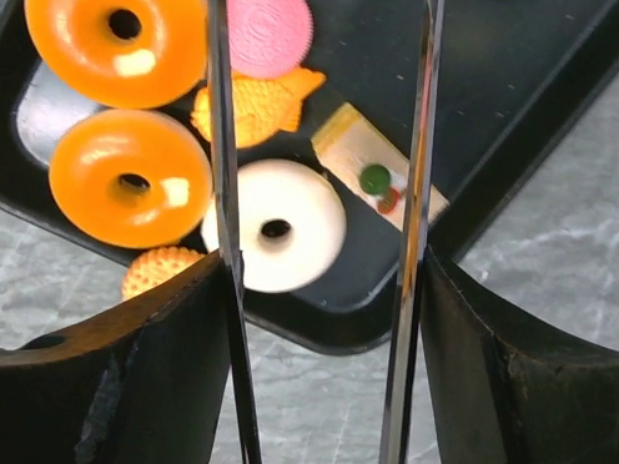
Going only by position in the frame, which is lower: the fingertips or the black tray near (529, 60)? the fingertips
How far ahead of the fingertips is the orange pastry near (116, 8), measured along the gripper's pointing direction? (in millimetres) 93
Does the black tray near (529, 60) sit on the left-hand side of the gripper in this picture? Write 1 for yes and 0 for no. 0
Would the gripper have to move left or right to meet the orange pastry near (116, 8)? left
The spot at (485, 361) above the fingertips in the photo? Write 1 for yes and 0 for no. 0
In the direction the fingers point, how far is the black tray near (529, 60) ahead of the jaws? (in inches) 5.3
